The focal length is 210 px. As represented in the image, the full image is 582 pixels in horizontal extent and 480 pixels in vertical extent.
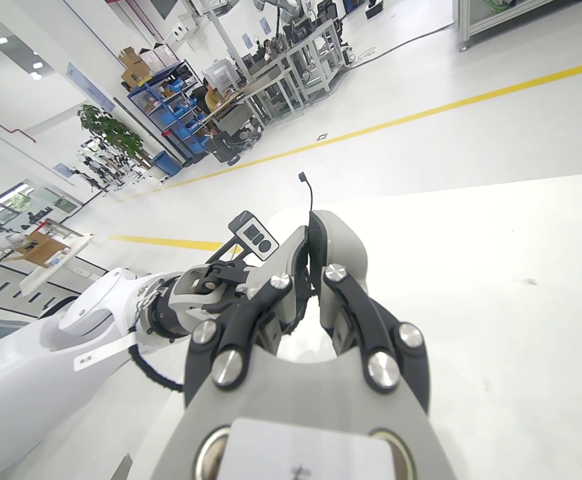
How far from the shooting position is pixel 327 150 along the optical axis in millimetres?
2134

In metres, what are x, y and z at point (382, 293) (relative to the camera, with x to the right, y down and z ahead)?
(0.146, 0.083, 0.318)

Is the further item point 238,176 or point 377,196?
point 238,176

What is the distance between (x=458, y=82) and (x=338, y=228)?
2.578 m

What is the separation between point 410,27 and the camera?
2961 mm

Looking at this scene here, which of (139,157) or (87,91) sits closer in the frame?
(87,91)

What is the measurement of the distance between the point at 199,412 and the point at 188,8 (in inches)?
185.58

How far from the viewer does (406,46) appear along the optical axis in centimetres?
270.9

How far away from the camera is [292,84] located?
322.9cm

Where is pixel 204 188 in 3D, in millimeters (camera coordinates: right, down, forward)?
(-1413, -876, 3433)

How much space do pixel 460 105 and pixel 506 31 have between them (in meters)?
1.289

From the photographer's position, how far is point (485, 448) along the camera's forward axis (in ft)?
0.616

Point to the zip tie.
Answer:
(312, 198)

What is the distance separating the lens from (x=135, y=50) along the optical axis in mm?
4158

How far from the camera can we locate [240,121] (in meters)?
3.760

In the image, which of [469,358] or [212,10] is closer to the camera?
[469,358]

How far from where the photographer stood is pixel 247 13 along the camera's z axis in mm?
3471

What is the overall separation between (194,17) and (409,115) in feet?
11.772
